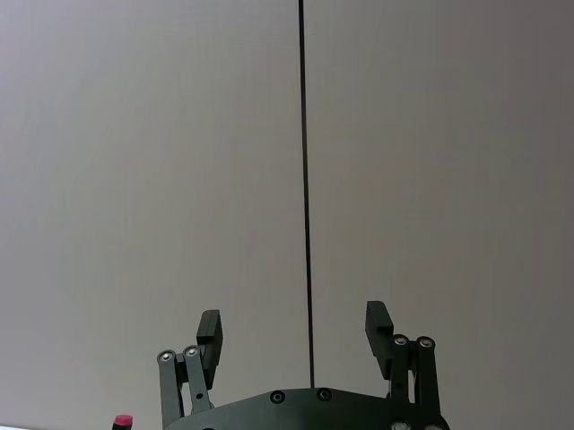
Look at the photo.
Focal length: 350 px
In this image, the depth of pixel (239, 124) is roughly 33.4 centimetres.
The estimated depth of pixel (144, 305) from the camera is 40.5 centimetres.
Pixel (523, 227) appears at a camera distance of 30.0 centimetres.
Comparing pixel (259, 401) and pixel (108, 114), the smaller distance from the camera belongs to pixel (259, 401).
